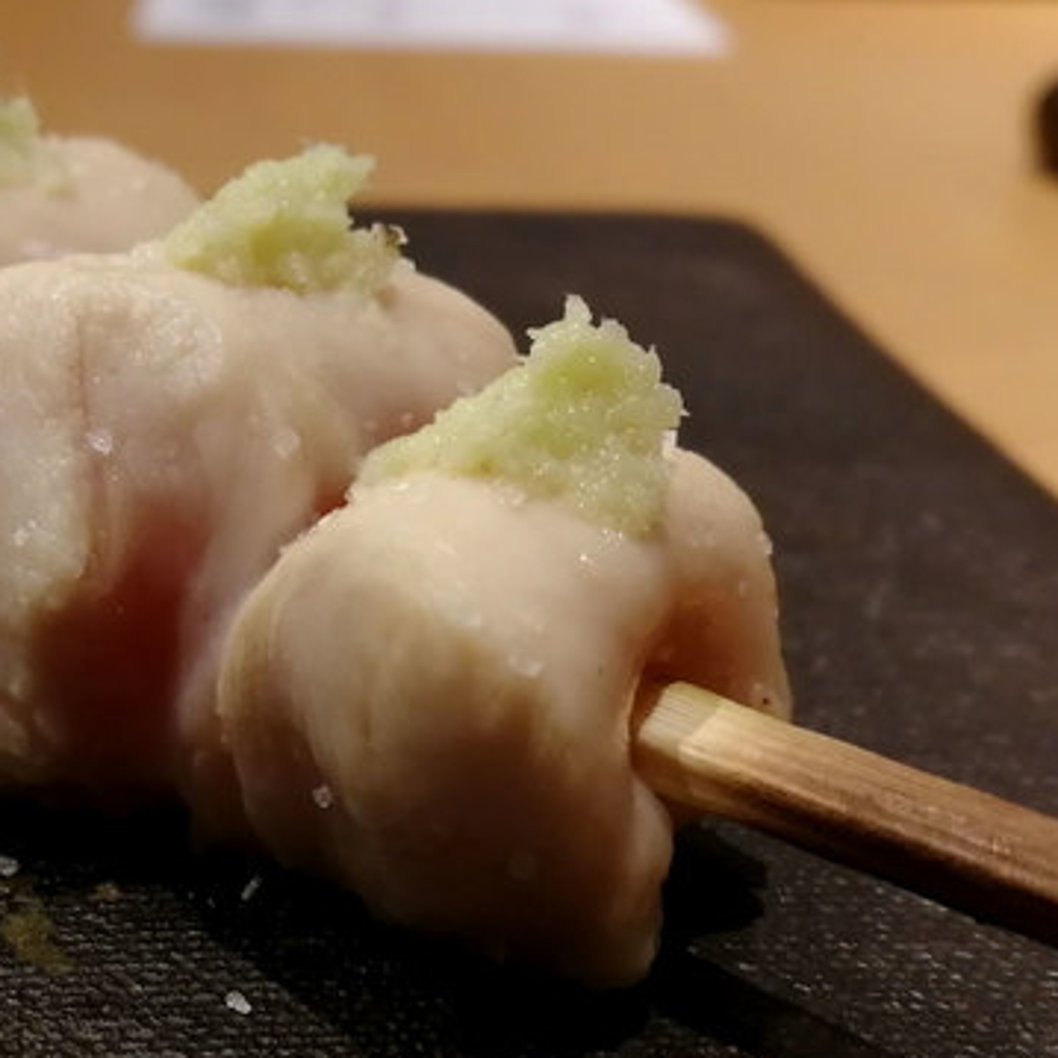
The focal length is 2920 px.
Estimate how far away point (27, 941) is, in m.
0.154
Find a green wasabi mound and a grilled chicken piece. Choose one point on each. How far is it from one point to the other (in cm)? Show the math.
Green wasabi mound: pixel (558, 428), depth ≈ 14.6 cm
Grilled chicken piece: pixel (107, 499), depth ≈ 15.2 cm
Difference in the image plane ≈ 2.3 cm
Depth difference = 15.2 − 14.6 = 0.6 cm
Total distance = √(difference in the image plane² + depth difference²) = √(2.3² + 0.6²) = 2.4 cm
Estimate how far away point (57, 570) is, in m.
0.151
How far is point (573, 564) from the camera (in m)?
0.142
